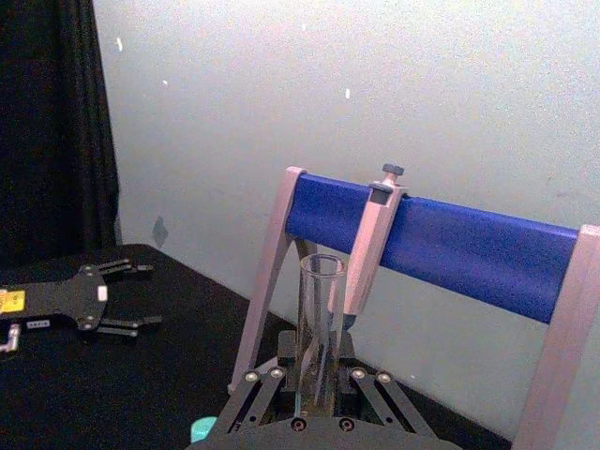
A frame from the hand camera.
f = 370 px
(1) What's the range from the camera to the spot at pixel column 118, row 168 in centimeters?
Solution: 93 centimeters.
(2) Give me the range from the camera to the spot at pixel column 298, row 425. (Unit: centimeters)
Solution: 10 centimeters.
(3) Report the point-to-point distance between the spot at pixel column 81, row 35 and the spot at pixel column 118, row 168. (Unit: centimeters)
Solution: 31 centimeters.
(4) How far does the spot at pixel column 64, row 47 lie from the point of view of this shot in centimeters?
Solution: 85 centimeters.
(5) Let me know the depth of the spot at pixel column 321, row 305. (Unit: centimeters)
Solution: 13 centimeters.
